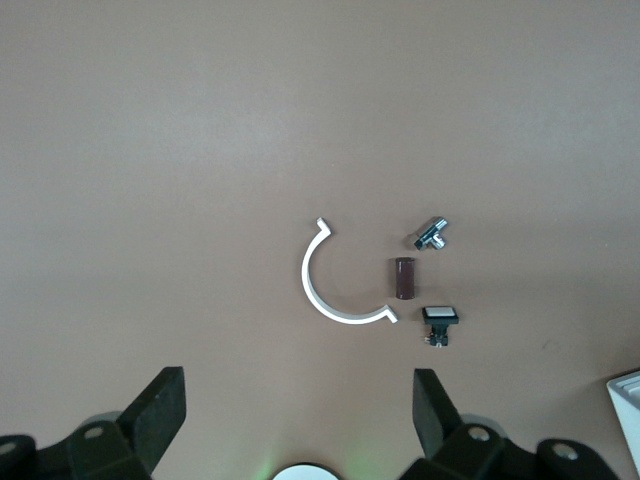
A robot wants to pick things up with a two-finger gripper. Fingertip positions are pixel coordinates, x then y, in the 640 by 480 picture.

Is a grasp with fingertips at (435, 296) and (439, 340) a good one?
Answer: No

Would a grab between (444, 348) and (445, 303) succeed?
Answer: Yes

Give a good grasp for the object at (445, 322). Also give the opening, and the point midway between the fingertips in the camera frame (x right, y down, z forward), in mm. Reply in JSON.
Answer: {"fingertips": [[423, 326], [452, 325]], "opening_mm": 46, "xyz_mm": [183, 130, 616]}

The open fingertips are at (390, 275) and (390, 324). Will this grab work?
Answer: No

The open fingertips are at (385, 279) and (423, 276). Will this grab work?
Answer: Yes

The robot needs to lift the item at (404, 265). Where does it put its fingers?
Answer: [[389, 278], [418, 276]]

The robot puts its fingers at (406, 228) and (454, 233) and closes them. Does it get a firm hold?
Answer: Yes

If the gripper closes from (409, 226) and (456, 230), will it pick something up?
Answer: Yes

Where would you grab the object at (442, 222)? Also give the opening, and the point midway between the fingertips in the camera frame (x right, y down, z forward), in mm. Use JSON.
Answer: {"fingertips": [[411, 251], [447, 212]], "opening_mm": 80, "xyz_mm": [163, -19, 593]}

